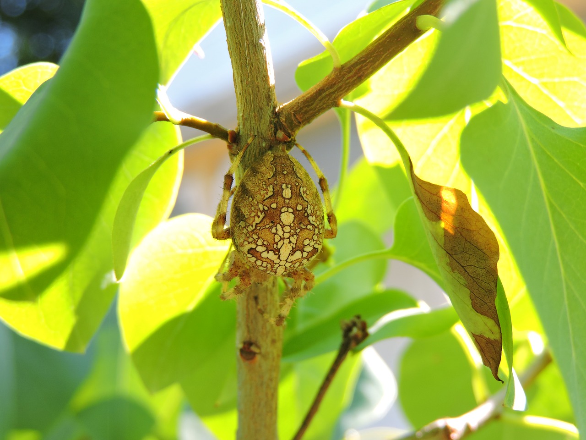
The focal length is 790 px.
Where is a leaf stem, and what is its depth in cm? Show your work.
Pixel: (345, 152)
Edges: (334, 211), (347, 110)
Size in pixels = √((347 − 334)² + (211 − 110)²) = 102 px
Real size ≈ 1.7 cm
Distance = focal length × real size / size in pixels = 790 × 1.7 / 102 = 13.2 cm
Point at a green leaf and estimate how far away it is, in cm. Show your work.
Pixel: (458, 253)
Edges: (355, 105), (500, 379)
Size in pixels = √((500 − 355)² + (379 − 105)²) = 310 px
Real size ≈ 3.6 cm
Distance = focal length × real size / size in pixels = 790 × 3.6 / 310 = 9.2 cm
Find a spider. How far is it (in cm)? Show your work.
Pixel: (273, 224)
Edges: (271, 319), (282, 145)
Size in pixels = √((282 − 271)² + (319 − 145)²) = 174 px
Real size ≈ 2.3 cm
Distance = focal length × real size / size in pixels = 790 × 2.3 / 174 = 10.4 cm
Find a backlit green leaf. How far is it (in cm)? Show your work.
Pixel: (173, 300)
Edges: (160, 388), (187, 214)
Size in pixels = √((187 − 160)² + (388 − 214)²) = 176 px
Real size ≈ 2.8 cm
Distance = focal length × real size / size in pixels = 790 × 2.8 / 176 = 12.6 cm
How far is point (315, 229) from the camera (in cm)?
10.4
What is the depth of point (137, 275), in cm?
12.1
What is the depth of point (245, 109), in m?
0.097
